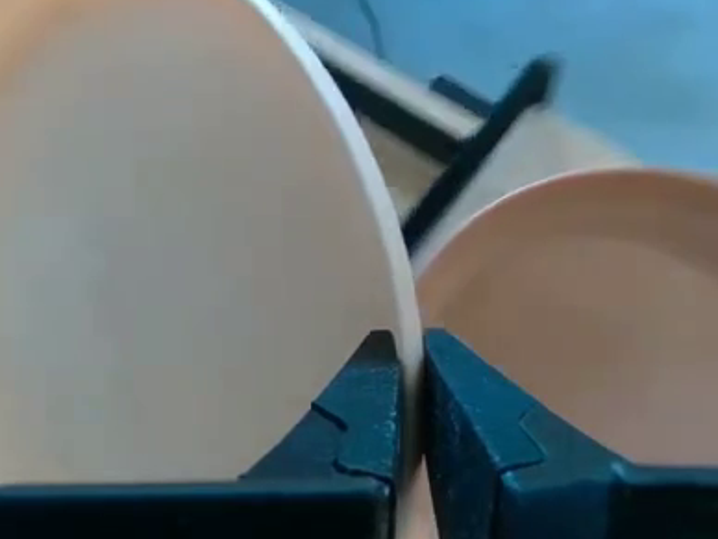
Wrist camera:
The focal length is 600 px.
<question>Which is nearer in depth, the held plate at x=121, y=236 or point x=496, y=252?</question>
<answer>The held plate at x=121, y=236.</answer>
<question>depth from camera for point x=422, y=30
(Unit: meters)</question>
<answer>1.462 m.</answer>
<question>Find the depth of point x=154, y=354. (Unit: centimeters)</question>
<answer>15.2 cm.</answer>
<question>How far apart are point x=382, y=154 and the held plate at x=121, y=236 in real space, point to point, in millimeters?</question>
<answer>310 mm.</answer>
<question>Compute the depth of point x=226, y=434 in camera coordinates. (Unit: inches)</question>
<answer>5.6 in.</answer>
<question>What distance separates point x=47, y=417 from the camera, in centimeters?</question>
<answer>17.1 cm.</answer>
